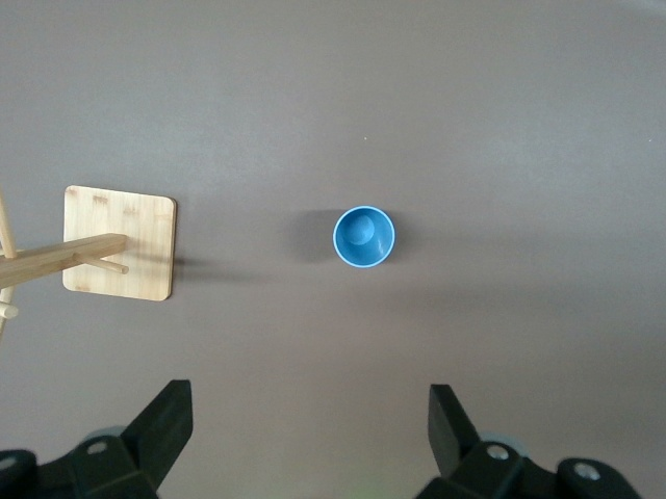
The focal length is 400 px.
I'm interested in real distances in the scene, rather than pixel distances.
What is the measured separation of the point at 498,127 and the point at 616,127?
7.08 inches

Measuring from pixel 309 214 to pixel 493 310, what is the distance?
33.0 centimetres

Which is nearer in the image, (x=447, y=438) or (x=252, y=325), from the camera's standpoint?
(x=447, y=438)

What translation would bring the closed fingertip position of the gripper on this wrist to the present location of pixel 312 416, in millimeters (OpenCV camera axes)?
(-29, 206, 500)

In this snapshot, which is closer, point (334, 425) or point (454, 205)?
point (454, 205)

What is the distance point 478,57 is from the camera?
58.2 cm

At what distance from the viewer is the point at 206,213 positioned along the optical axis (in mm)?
609

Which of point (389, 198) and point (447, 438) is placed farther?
point (389, 198)

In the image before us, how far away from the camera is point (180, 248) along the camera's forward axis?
2.023ft

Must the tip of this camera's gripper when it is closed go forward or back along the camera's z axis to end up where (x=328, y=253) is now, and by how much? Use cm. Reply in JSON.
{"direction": "forward", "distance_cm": 46.0}

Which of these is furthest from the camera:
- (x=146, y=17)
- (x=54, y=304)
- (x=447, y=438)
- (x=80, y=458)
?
(x=54, y=304)

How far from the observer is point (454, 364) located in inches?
25.82

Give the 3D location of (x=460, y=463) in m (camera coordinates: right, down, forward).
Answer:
(0.034, 0.057, 0.109)

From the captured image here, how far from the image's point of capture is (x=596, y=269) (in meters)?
0.637

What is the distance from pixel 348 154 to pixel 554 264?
1.206 feet

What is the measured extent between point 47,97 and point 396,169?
1.701 ft

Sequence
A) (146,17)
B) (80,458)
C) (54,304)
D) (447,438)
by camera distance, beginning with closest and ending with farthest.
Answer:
(80,458) → (447,438) → (146,17) → (54,304)

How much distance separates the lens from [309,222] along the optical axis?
0.616 m

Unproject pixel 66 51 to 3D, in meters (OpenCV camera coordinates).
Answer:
(-0.383, -0.288, 0.567)

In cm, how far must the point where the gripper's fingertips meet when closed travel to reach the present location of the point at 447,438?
6.0

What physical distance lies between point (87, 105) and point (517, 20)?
63.3 cm

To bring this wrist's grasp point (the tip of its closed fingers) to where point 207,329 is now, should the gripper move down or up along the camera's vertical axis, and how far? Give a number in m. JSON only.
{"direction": "down", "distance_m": 0.057}

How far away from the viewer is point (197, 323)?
63.6cm

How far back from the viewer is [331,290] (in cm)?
63.3

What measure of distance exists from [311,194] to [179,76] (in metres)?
0.254

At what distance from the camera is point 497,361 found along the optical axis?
65.7cm

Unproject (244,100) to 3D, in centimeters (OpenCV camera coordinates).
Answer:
(-13.4, -22.4, 58.4)
